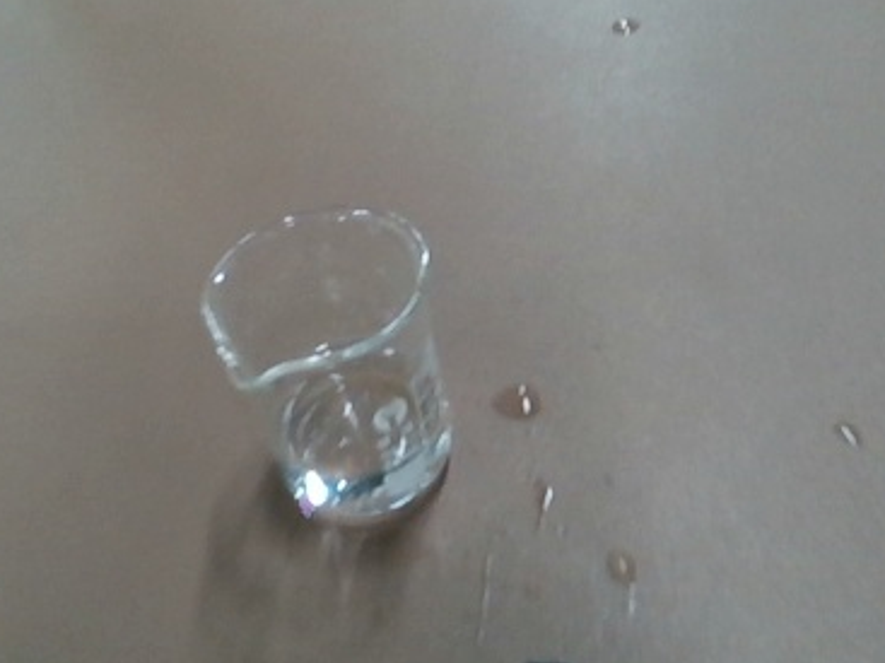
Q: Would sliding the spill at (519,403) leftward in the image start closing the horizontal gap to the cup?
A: yes
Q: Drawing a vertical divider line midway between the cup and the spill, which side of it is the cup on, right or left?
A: left
